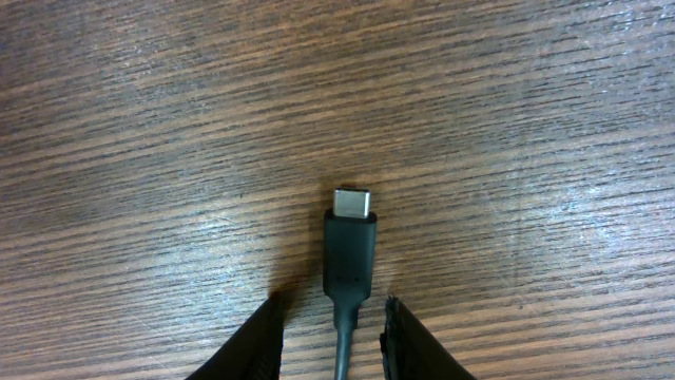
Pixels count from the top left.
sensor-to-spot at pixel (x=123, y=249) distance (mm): 89
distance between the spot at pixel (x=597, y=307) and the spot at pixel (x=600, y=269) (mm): 13
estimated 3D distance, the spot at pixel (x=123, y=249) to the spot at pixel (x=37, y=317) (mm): 40
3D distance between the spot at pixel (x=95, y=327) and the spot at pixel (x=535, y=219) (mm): 126
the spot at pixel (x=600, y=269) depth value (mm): 89
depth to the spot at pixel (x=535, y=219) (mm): 83
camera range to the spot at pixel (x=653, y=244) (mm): 86
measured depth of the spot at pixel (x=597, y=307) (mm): 94
